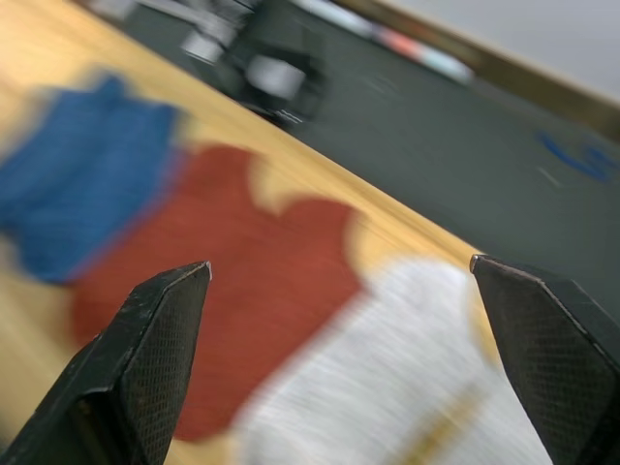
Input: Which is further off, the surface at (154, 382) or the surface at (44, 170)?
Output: The surface at (44, 170).
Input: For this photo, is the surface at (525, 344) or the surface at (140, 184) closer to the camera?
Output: The surface at (525, 344).
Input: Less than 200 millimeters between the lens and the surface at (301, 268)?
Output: No.
